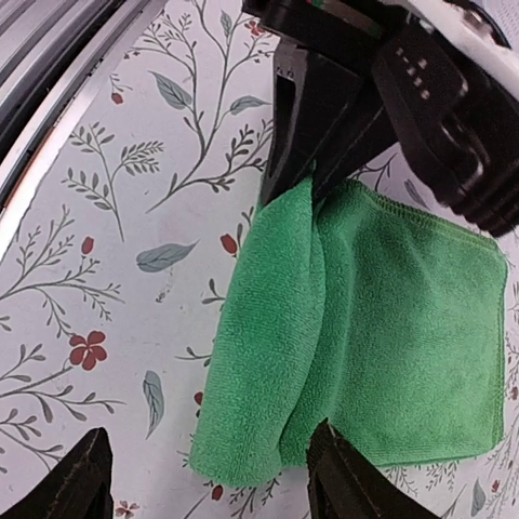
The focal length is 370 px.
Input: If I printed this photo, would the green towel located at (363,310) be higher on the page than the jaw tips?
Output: Yes.
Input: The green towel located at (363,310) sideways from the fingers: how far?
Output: That's 8.2 centimeters to the right.
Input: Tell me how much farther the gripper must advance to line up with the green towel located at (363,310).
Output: About 8.9 centimeters, forward only.
